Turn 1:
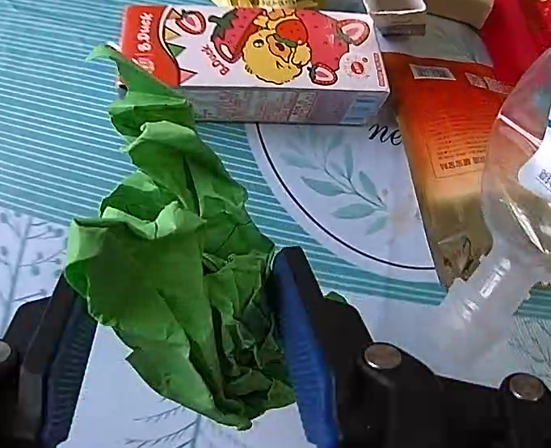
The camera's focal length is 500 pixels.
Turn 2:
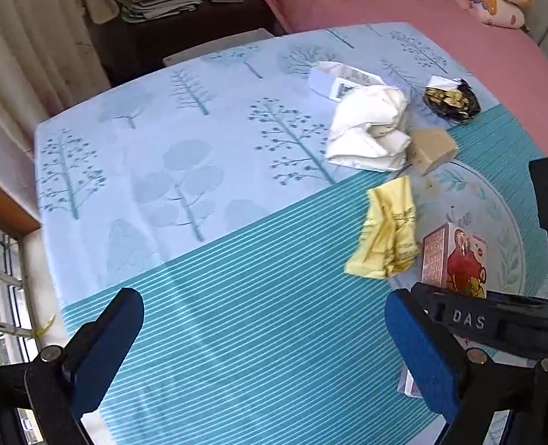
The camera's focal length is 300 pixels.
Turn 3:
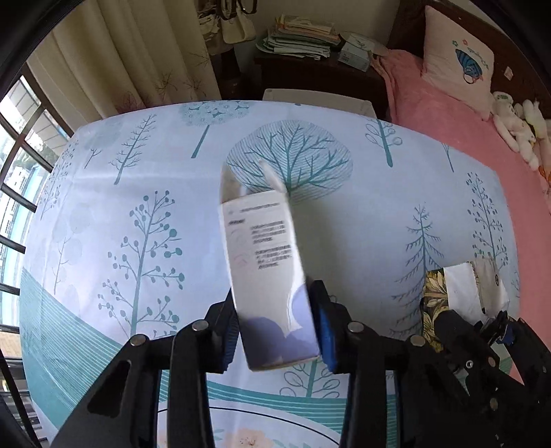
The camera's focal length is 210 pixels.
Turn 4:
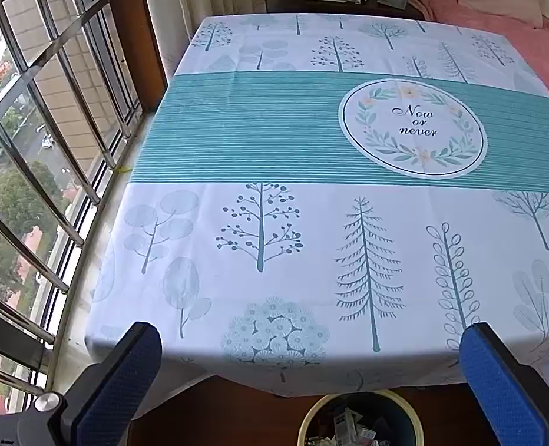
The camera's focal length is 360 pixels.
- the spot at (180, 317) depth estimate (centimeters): 31.2
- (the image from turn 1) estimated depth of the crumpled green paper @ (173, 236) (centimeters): 10.3
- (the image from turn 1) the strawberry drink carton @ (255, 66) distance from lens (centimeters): 23.1
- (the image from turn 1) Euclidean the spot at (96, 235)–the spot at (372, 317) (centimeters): 18.3
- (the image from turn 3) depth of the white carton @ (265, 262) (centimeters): 10.1
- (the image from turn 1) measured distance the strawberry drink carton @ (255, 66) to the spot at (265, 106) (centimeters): 2.3
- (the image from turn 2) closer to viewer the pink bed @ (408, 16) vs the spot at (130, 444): spot at (130, 444)
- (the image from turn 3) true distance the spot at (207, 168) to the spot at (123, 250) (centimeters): 9.5
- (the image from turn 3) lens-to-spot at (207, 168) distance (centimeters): 15.9
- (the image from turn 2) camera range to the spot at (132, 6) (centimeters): 65.4
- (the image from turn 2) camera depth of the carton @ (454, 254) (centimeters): 20.1
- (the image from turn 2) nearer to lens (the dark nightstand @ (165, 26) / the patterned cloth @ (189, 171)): patterned cloth
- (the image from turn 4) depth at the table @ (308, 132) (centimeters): 43.7
